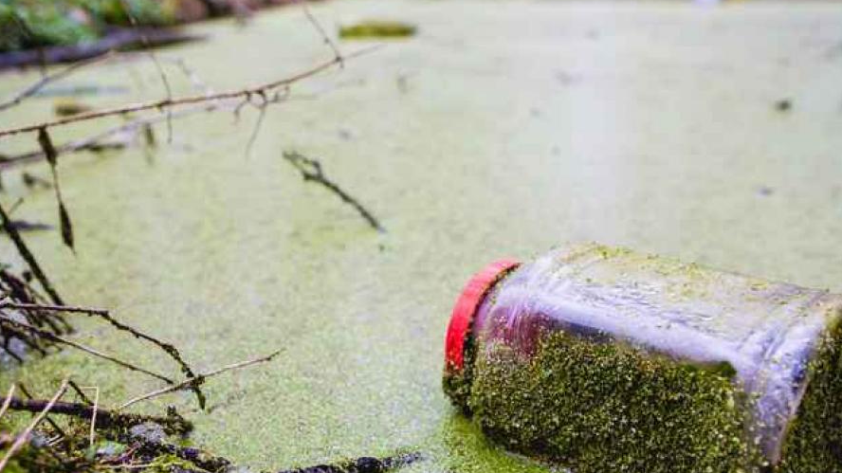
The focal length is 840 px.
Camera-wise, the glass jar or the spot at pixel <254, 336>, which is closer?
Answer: the glass jar
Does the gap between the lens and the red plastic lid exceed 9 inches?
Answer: yep
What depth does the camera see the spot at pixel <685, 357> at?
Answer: about 12.6 inches
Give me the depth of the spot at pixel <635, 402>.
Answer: about 13.2 inches
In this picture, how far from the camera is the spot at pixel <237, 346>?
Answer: about 19.1 inches
